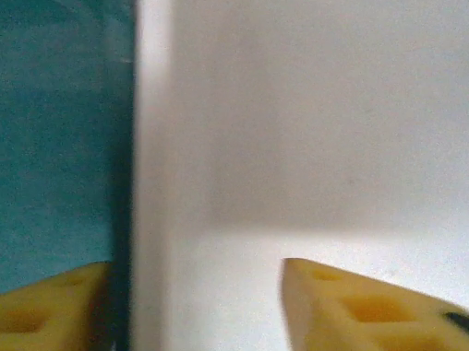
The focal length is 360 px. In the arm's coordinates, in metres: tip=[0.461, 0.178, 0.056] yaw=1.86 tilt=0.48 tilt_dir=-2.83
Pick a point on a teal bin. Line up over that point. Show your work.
Teal bin: pixel (17, 30)
Where the gripper would land: (198, 246)
Gap right in the image ≈ -0.069 m
Gap up in the image ≈ 0.082 m
Image right, in the arm's axes = (cos(yaw), sin(yaw)) = (cos(1.86), sin(1.86)) = (-0.285, 0.958)
Image up, in the arm's axes = (-sin(yaw), cos(yaw)) = (-0.958, -0.285)
Move = gap right × image right + gap up × image up = -0.069 × (-0.285, 0.958) + 0.082 × (-0.958, -0.285) = (-0.059, -0.089) m
Target = tip + move = (0.461, 0.178) + (-0.059, -0.089) = (0.402, 0.089) m
Distance to move = √((-0.059)² + (-0.089)²) = 0.107 m
Lined up before moving (within 0.02 m)? 0.107 ≥ 0.02, so no
